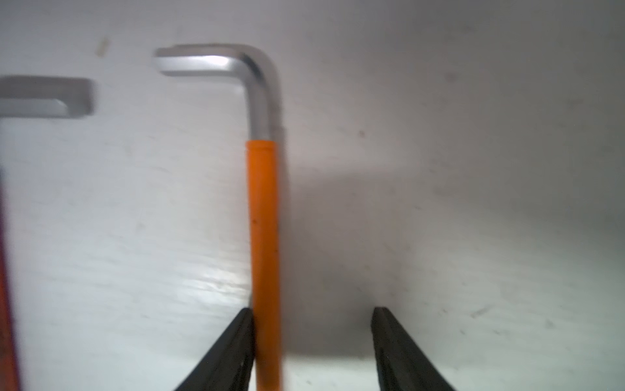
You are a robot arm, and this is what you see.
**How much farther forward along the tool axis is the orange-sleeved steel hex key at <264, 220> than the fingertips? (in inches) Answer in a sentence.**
Counting only the direction the gripper points, the orange-sleeved steel hex key at <264, 220> is ahead of the jaw tips by 0.2 inches.

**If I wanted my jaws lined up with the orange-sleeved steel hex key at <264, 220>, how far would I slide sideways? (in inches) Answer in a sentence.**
Lining my fingers up with the orange-sleeved steel hex key at <264, 220> takes a sideways move of 0.7 inches to the left.

